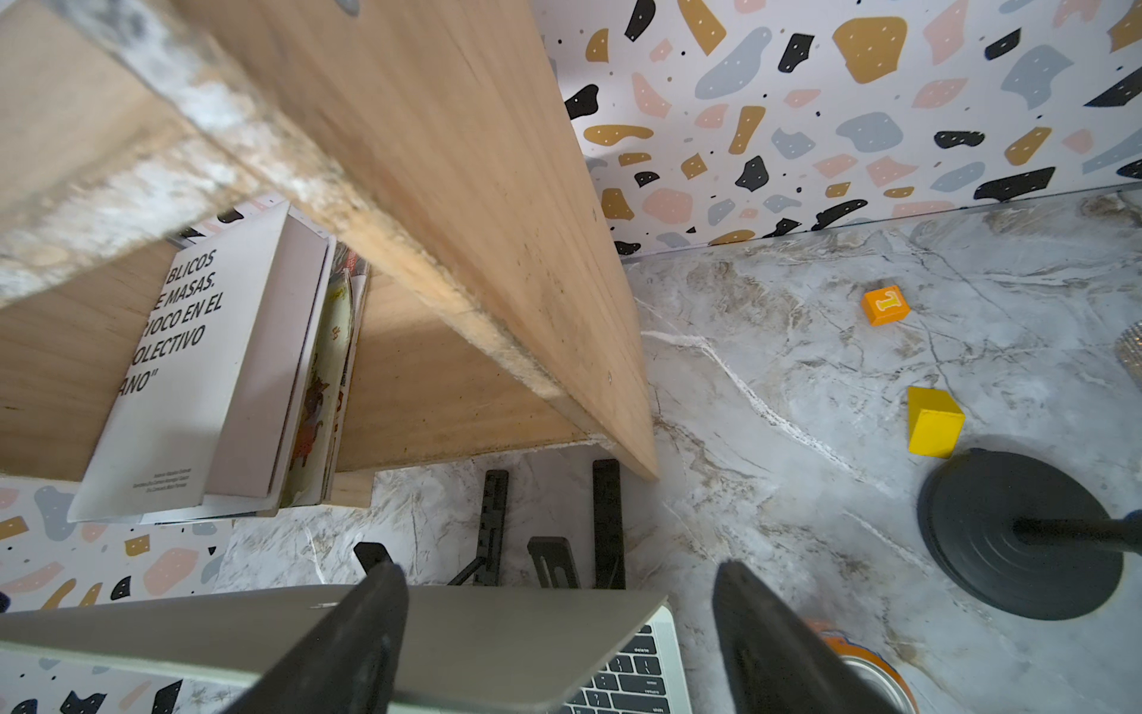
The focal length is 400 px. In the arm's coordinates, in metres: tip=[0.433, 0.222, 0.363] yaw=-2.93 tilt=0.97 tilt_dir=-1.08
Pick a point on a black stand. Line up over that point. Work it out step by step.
Black stand: at (1025, 539)
Going straight down, the gripper lands at: (697, 569)
Offset right in the image ≈ 0.237 m
Offset up in the image ≈ 0.022 m
Image right, in the arm's axes = (cos(yaw), sin(yaw)) = (cos(-2.93), sin(-2.93)) = (-0.978, -0.210)
Image up, in the arm's axes = (-sin(yaw), cos(yaw)) = (0.210, -0.978)
Move = offset right · image right + offset up · image up = 0.237 · (-0.978, -0.210) + 0.022 · (0.210, -0.978) = (-0.227, -0.071) m
Goal = tip + move = (0.433, 0.222) + (-0.227, -0.071) = (0.206, 0.151) m
Length of the move = √((-0.227)² + (-0.071)²) = 0.238 m
Lined up before the move (within 0.02 m)? 0.238 ≥ 0.02, so no
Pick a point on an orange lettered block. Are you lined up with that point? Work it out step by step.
Orange lettered block: at (886, 308)
Going straight down, the gripper lands at: (697, 569)
Offset right in the image ≈ 0.208 m
Offset up in the image ≈ 0.216 m
Image right, in the arm's axes = (cos(yaw), sin(yaw)) = (cos(-2.93), sin(-2.93)) = (-0.978, -0.210)
Image up, in the arm's axes = (-sin(yaw), cos(yaw)) = (0.210, -0.978)
Move = offset right · image right + offset up · image up = 0.208 · (-0.978, -0.210) + 0.216 · (0.210, -0.978) = (-0.158, -0.255) m
Goal = tip + move = (0.433, 0.222) + (-0.158, -0.255) = (0.275, -0.033) m
Length of the move = √((-0.158)² + (-0.255)²) = 0.300 m
Lined up (within 0.02 m)? 0.300 ≥ 0.02, so no
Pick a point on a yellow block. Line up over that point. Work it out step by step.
Yellow block: at (934, 410)
Going straight down, the gripper lands at: (697, 569)
Offset right in the image ≈ 0.212 m
Offset up in the image ≈ 0.116 m
Image right, in the arm's axes = (cos(yaw), sin(yaw)) = (cos(-2.93), sin(-2.93)) = (-0.978, -0.210)
Image up, in the arm's axes = (-sin(yaw), cos(yaw)) = (0.210, -0.978)
Move = offset right · image right + offset up · image up = 0.212 · (-0.978, -0.210) + 0.116 · (0.210, -0.978) = (-0.183, -0.158) m
Goal = tip + move = (0.433, 0.222) + (-0.183, -0.158) = (0.250, 0.064) m
Length of the move = √((-0.183)² + (-0.158)²) = 0.242 m
Lined up before the move (within 0.02 m)? 0.242 ≥ 0.02, so no
